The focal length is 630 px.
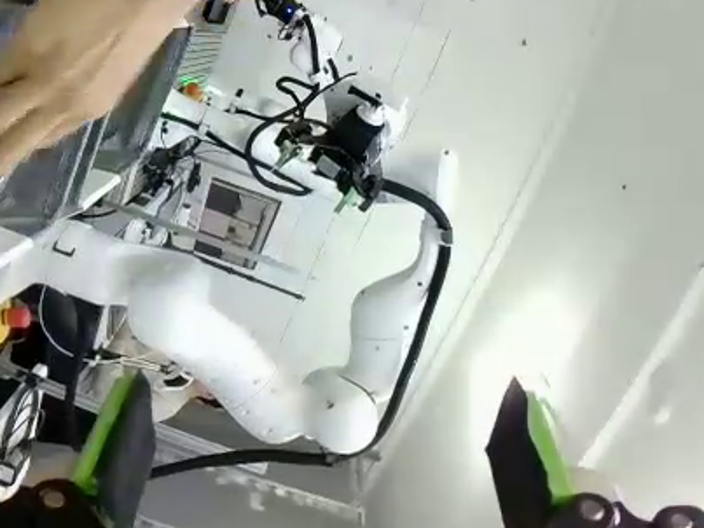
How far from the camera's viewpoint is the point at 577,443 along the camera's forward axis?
2.342 metres

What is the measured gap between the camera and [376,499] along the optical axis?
4.123 m

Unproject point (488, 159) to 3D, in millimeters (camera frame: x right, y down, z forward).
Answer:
(817, -609, 3684)

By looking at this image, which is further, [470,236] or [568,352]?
[470,236]

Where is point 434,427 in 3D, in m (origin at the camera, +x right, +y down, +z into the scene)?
(0.513, 0.994, 3.776)

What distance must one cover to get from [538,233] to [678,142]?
1.153 m

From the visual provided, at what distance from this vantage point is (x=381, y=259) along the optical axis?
3.855 metres

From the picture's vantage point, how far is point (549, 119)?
3588 mm

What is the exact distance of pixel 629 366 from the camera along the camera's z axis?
2.224 meters

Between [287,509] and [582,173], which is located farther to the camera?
[287,509]

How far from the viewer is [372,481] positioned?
14.045 feet

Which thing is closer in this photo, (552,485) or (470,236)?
(552,485)

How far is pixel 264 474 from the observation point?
3.793 meters

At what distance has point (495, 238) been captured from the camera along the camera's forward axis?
3863 mm

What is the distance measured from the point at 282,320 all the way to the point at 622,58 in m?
2.553

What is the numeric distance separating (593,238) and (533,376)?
0.702 m

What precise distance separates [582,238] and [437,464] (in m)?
1.509

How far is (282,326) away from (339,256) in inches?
23.41

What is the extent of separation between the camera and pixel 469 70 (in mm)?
3487

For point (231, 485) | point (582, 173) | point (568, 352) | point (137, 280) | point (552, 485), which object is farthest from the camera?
point (231, 485)

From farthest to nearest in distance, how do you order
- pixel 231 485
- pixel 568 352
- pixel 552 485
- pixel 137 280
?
pixel 231 485, pixel 568 352, pixel 137 280, pixel 552 485

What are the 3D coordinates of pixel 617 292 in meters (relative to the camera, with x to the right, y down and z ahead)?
(1.113, 0.125, 2.500)

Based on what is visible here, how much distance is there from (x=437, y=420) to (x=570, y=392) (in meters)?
1.357
